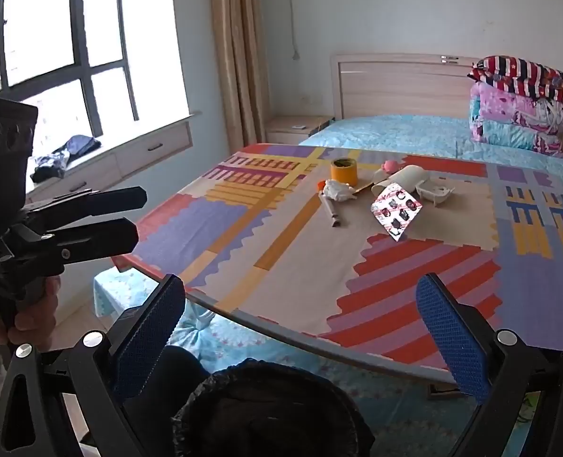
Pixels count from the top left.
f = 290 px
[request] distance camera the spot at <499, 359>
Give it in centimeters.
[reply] 5.7 cm
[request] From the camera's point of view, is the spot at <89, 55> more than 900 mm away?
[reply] yes
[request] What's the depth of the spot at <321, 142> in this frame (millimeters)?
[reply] 1579 mm
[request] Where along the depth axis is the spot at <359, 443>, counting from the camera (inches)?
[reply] 10.1 in
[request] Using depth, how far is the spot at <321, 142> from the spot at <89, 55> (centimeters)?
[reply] 188.0 cm
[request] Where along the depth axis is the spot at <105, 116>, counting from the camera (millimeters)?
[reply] 1855 mm
